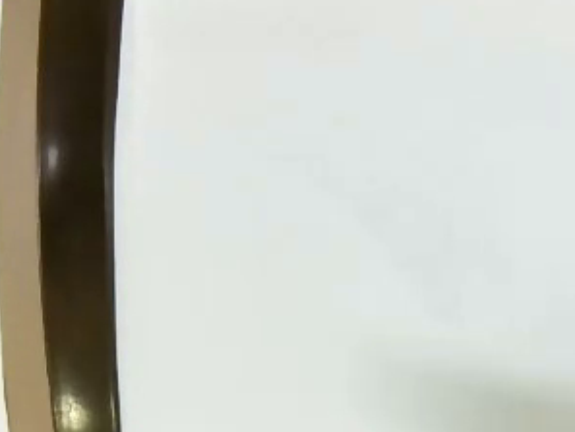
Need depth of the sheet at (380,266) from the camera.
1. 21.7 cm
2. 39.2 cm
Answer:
1
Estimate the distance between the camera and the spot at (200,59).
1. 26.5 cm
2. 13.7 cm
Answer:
1
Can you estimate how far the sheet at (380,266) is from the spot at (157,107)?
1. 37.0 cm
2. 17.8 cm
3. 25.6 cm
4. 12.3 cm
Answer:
4
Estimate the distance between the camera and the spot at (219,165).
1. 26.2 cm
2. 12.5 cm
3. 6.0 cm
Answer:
1
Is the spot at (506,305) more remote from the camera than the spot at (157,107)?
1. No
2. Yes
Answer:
1
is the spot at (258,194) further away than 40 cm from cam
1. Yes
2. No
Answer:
2
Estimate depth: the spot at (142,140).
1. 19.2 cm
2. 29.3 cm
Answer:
2
